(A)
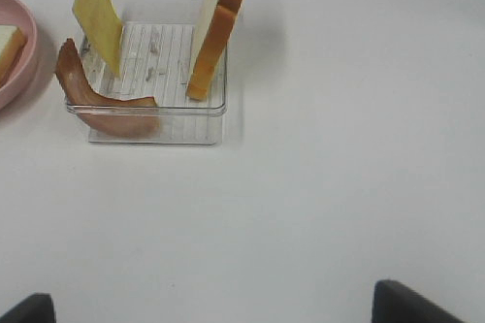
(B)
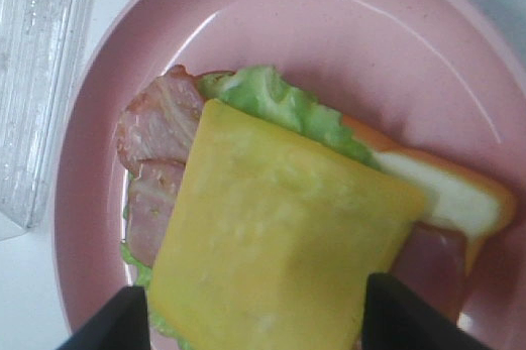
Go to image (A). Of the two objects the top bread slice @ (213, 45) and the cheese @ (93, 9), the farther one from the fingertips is the cheese.
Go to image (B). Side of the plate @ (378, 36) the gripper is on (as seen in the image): left
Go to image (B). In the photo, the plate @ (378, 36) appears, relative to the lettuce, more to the right.
